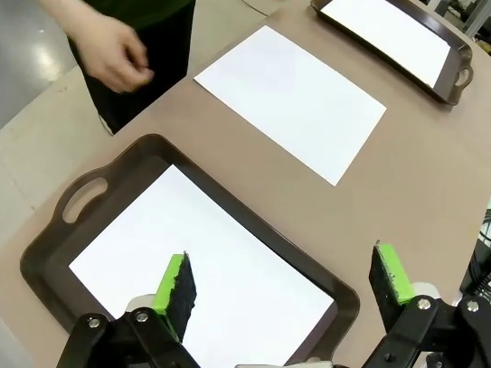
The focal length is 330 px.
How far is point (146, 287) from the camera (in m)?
0.38
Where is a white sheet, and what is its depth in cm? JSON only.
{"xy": [297, 100], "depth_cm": 56.3}
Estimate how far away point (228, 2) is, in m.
1.94
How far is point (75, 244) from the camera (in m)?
0.38
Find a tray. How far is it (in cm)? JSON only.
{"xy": [457, 74], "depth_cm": 69.6}
